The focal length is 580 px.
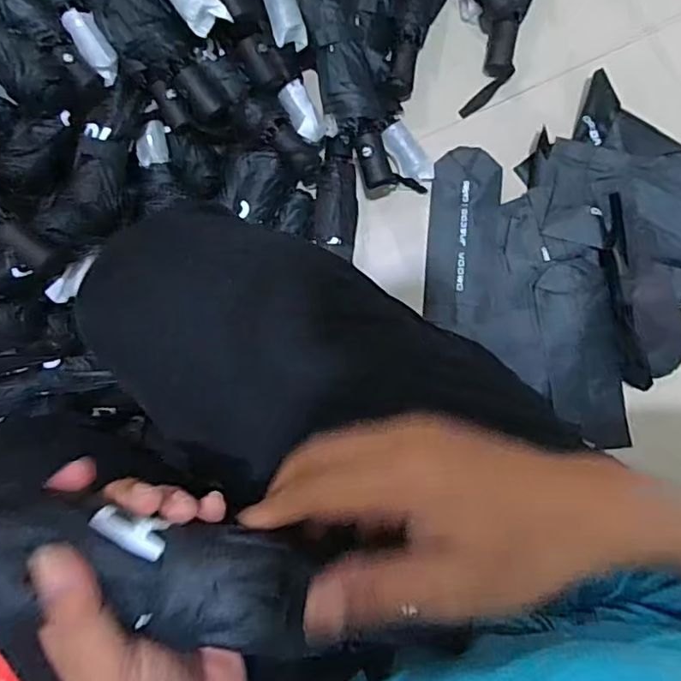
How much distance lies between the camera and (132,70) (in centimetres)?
60.8

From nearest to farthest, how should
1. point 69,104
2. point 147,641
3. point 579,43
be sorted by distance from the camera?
1. point 147,641
2. point 69,104
3. point 579,43

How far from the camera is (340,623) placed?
0.859ft

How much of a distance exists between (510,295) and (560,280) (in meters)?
0.06

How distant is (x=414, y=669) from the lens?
343 millimetres

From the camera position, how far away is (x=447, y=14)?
71.1cm

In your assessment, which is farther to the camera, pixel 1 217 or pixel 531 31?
pixel 531 31

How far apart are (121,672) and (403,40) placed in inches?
26.75

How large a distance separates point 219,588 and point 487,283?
0.53 m

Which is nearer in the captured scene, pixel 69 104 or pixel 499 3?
pixel 69 104

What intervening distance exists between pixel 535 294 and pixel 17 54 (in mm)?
630

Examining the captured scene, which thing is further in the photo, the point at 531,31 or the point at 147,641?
the point at 531,31

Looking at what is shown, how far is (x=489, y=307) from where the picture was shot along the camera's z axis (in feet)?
2.37

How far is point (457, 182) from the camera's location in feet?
2.39

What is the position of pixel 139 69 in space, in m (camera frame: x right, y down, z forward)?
(-0.228, -0.306, 0.606)

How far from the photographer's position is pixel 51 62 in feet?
1.83

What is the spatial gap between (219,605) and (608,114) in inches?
25.92

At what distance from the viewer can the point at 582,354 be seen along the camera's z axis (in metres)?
0.72

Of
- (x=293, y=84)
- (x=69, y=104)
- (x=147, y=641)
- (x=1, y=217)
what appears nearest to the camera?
(x=147, y=641)

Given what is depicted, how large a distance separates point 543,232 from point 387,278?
192mm

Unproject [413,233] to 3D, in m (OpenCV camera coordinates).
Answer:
(0.091, -0.141, 0.745)

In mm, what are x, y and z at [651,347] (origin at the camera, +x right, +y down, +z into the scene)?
(347, 1, 699)

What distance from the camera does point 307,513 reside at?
0.29 m
